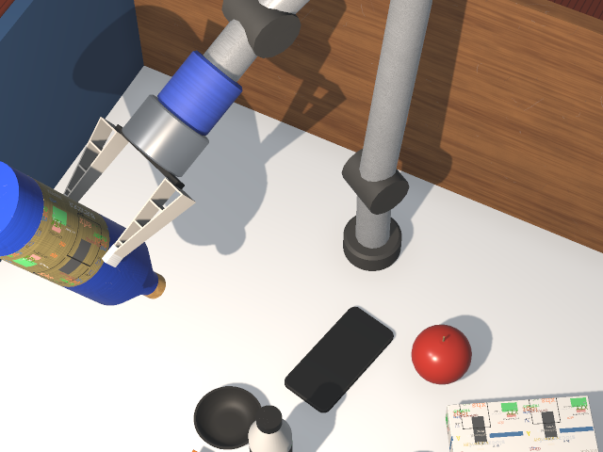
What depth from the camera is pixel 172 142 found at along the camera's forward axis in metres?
1.59

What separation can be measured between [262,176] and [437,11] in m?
0.41

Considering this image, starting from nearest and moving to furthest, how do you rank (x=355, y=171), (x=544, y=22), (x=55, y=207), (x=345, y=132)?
(x=55, y=207), (x=544, y=22), (x=355, y=171), (x=345, y=132)

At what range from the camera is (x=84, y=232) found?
1.59 meters

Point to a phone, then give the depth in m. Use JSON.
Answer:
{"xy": [338, 359], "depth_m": 1.951}

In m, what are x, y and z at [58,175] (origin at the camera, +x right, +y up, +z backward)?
(-0.333, 0.069, -2.108)

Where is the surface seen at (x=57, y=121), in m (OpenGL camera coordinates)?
(-0.324, 0.140, -2.038)

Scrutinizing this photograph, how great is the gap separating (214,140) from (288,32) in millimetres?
557

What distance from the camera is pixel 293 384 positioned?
193.2 cm

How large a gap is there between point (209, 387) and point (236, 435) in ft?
0.26

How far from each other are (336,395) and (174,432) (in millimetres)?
208

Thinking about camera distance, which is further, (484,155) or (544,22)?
(484,155)

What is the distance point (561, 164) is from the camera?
76.18 inches

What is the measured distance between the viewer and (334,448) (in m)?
1.89

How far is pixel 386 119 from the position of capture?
179.0cm

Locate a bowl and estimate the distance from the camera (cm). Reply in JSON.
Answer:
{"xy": [226, 417], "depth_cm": 191.3}

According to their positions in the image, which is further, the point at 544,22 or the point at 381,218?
the point at 381,218

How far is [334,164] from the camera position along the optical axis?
6.978 ft

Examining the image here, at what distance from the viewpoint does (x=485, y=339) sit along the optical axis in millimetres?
1974
